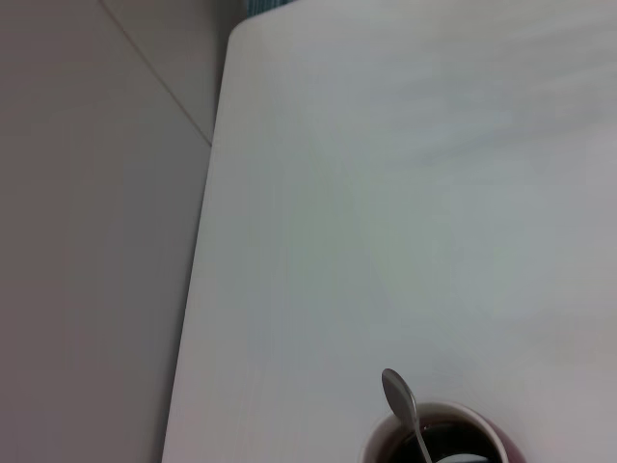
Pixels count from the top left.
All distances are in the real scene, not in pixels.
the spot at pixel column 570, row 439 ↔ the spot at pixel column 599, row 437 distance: 0.6 inches.
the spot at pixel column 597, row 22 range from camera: 21.1 inches.
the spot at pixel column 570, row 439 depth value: 14.4 inches.
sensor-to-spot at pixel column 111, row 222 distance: 19.2 inches.
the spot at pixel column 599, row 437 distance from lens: 14.2 inches.
